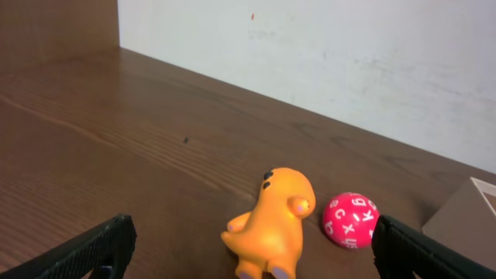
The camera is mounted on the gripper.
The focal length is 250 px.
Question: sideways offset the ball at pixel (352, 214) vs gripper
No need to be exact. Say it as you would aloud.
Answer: right eleven centimetres

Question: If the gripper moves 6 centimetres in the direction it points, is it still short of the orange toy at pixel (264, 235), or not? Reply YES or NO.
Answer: YES

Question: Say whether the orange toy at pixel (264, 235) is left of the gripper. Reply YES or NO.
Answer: NO

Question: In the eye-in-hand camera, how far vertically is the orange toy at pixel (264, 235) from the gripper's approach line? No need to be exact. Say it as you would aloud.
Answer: down ten centimetres

